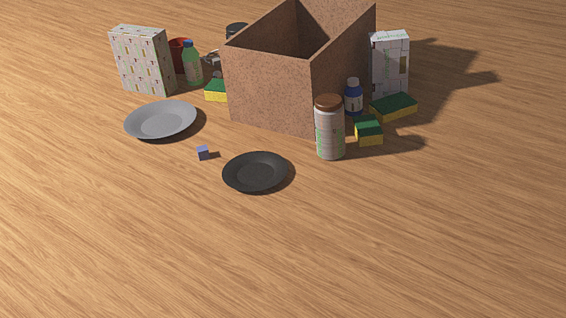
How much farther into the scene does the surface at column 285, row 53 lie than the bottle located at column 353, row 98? Around 0.23 m deeper.
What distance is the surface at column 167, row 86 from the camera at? 1.70 m from the camera.
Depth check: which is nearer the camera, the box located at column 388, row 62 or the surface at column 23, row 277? the surface at column 23, row 277
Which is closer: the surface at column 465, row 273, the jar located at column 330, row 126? Should be the surface at column 465, row 273.
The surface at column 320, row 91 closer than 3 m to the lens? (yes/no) yes
